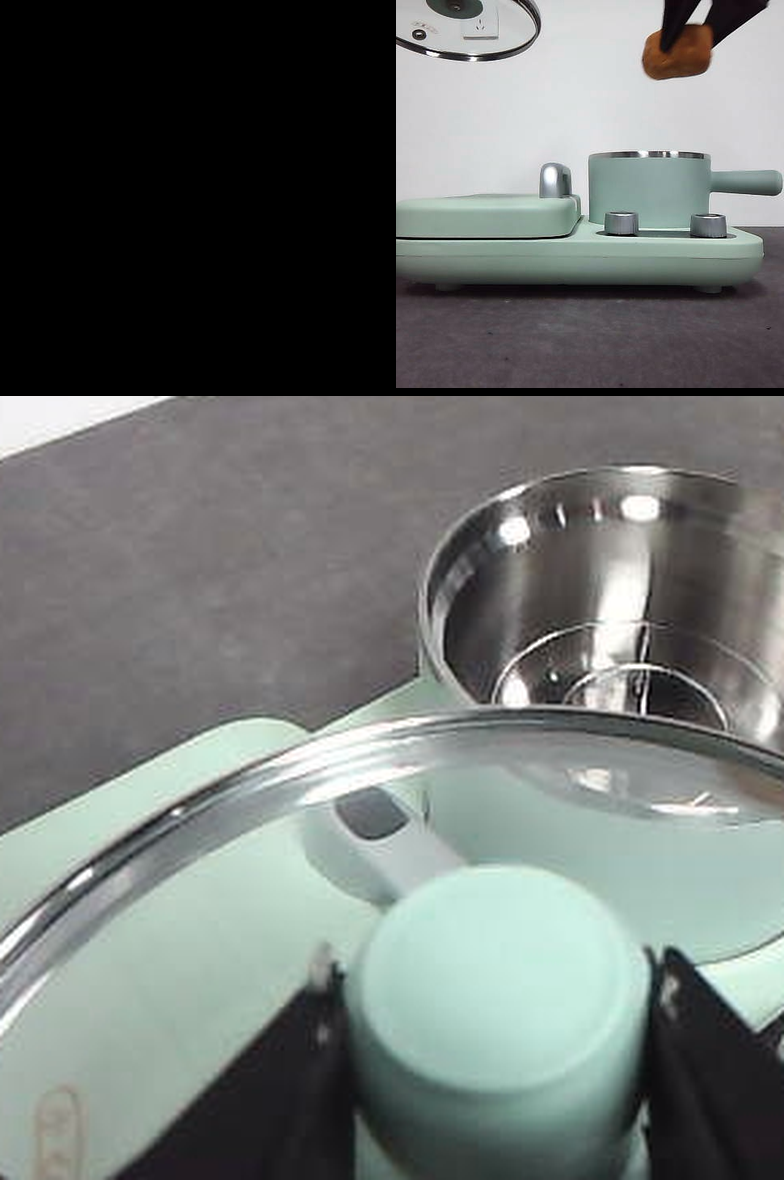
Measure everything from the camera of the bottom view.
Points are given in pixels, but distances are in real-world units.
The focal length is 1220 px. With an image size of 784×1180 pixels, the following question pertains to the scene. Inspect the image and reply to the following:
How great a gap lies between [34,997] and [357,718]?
1.012ft

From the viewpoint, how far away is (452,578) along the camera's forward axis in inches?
15.55

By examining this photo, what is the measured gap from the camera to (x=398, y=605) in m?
0.594

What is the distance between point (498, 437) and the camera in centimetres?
68.8

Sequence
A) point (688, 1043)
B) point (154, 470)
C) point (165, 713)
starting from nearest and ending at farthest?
point (688, 1043) < point (165, 713) < point (154, 470)

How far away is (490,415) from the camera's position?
2.304 feet

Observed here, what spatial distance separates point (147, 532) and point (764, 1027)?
0.406 metres

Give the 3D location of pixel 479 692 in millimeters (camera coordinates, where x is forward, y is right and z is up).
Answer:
(410, 29, 32)

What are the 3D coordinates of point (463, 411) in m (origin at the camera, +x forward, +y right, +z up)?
(0.704, 0.041, 0.221)

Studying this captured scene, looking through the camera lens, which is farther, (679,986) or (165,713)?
(165,713)

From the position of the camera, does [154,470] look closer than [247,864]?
No

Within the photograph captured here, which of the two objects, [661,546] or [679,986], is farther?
[661,546]

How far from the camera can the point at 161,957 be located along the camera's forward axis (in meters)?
0.368

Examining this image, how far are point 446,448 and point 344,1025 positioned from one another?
23.96 inches

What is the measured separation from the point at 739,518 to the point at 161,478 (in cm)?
35.1

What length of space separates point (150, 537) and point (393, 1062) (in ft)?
1.818

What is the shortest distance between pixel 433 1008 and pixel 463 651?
0.299m

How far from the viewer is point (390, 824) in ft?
1.135

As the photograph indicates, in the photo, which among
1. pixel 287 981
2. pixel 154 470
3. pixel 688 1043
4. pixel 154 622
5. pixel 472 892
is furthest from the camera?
pixel 154 470

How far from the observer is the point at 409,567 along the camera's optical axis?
612 millimetres

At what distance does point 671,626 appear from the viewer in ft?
1.458

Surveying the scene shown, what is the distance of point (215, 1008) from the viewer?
1.166 feet

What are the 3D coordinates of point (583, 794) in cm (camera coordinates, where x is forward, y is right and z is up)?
(35.2, 5.5, -0.2)
